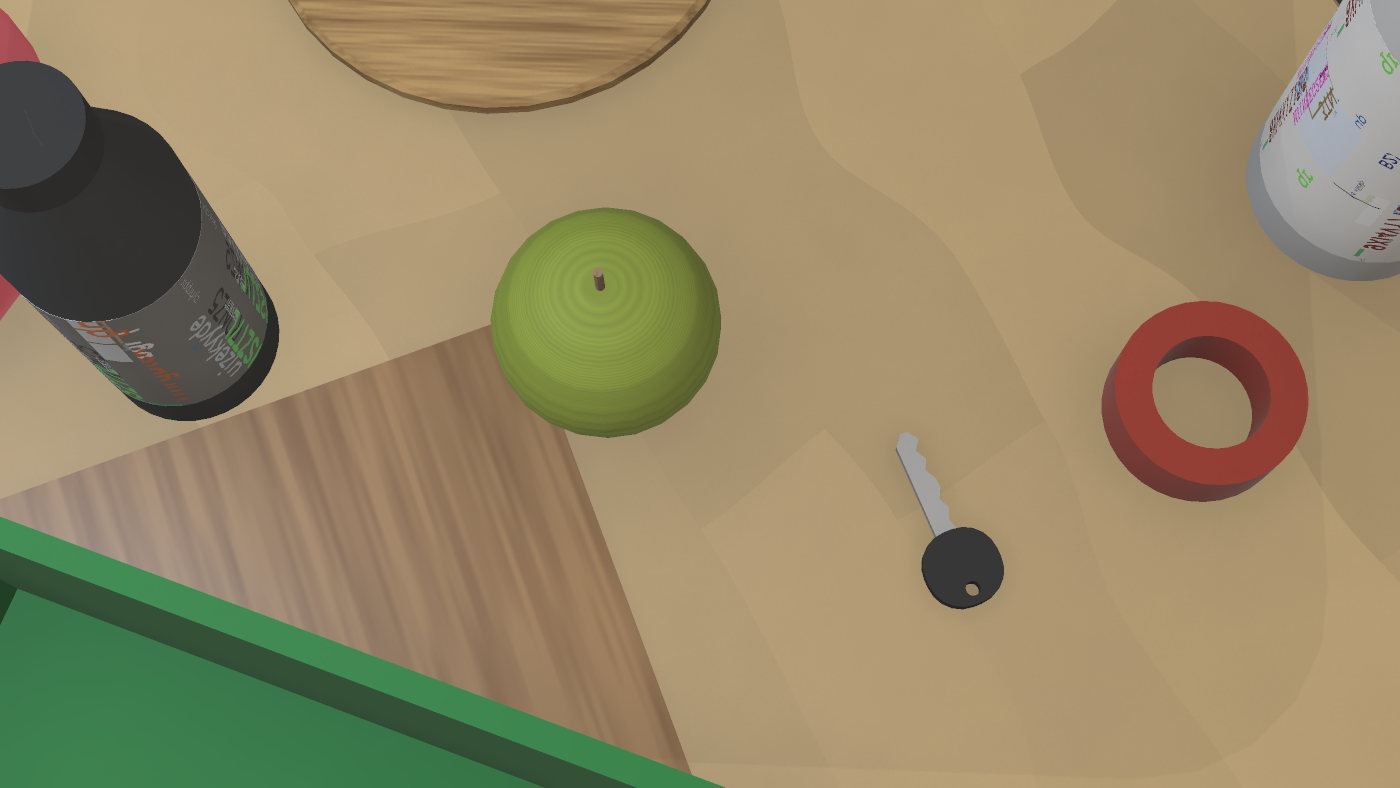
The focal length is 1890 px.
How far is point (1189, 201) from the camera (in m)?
0.550
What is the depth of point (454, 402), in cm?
53.4
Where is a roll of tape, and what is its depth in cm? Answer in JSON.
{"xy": [1230, 349], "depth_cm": 52.3}
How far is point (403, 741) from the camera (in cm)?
50.3
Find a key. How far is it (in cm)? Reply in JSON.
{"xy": [950, 543], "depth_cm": 51.7}
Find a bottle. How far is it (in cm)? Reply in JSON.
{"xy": [126, 252], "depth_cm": 43.4}
